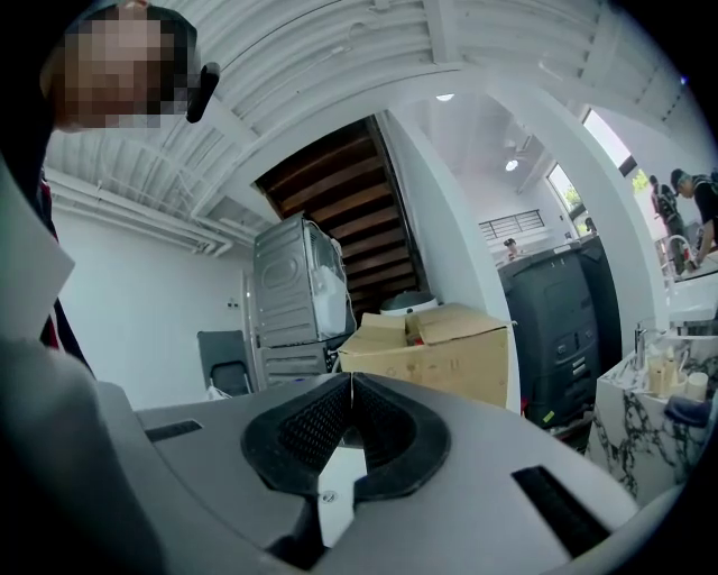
1. Where along the depth axis is the surface at (322,164), counting from the camera?
[1] 2631mm
[2] 9632mm
[3] 5034mm
[4] 1375mm
4
2. From this vantage point, how far off is the surface at (359,352)?
[1] 809mm
[2] 1840mm
[3] 1220mm
[4] 536mm
4
3. Please identify which of the surface at (469,307) and the surface at (350,218) is nearest the camera.
[1] the surface at (469,307)
[2] the surface at (350,218)
1
4. What's the range from the camera to the surface at (466,212)?
[1] 665mm
[2] 395mm
1
5. How much distance separates the camera from the surface at (315,245)?
[1] 1649mm
[2] 484mm
[3] 729mm
[4] 1096mm
4
6. How much is the distance from the surface at (350,218) to the surface at (315,245)?
[1] 932mm
[2] 1978mm
1
7. How far is the surface at (288,140) from where the picture was taken?
[1] 8446mm
[2] 2099mm
[3] 4210mm
[4] 1046mm
4
8. So how far is the surface at (359,352) from the surface at (322,164)?
[1] 938mm
[2] 1639mm
[3] 5010mm
[4] 2866mm
2
